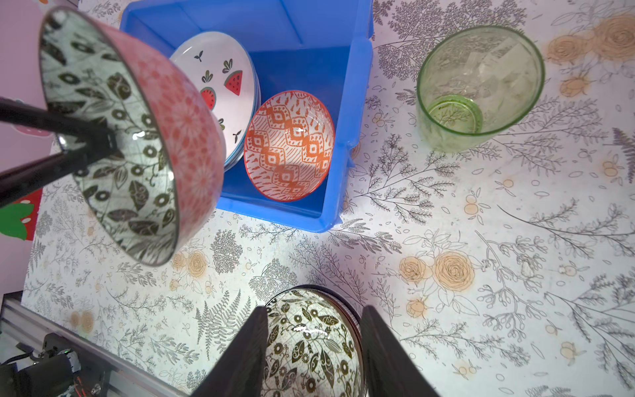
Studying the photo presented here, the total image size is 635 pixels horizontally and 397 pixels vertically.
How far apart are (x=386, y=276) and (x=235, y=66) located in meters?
0.331

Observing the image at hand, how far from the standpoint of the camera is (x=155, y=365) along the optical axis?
366 mm

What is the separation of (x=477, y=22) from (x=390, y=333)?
0.338 meters

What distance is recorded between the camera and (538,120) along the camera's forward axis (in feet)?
0.756

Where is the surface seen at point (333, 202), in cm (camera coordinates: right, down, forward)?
(1.7, 0.7, 19.3)

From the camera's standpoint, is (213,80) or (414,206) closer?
(414,206)

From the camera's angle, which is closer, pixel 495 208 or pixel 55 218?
pixel 495 208

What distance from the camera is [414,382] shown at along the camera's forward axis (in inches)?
2.28

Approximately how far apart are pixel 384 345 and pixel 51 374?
0.627 metres

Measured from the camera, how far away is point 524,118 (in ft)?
0.770

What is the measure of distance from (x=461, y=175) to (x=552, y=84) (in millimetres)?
121

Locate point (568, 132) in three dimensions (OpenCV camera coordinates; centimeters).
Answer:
(25.3, -5.7, 22.2)

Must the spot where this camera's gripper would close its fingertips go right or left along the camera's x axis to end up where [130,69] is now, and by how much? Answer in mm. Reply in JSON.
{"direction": "left", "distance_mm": 70}

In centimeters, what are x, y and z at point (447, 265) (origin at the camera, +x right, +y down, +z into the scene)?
(14.6, 7.4, 24.4)

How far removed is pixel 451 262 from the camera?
24.3cm

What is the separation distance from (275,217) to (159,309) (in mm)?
322

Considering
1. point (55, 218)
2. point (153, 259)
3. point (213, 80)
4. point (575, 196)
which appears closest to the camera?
point (153, 259)

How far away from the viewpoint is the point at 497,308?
8.90 inches

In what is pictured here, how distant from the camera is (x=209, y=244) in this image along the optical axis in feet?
1.163

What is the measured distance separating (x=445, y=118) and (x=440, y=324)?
213 mm

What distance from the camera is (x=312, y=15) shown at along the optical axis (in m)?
0.267

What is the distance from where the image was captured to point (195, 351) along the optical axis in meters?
0.343

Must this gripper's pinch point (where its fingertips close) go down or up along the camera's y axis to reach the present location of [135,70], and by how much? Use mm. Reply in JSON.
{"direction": "up", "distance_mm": 95}

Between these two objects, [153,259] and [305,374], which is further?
[305,374]

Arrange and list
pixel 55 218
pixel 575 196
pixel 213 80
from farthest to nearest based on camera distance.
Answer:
pixel 55 218 → pixel 213 80 → pixel 575 196

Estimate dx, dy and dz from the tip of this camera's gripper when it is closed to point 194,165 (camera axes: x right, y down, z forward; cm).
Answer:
(-5.5, -6.3, 1.2)

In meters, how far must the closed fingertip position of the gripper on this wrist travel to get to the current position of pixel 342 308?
0.131
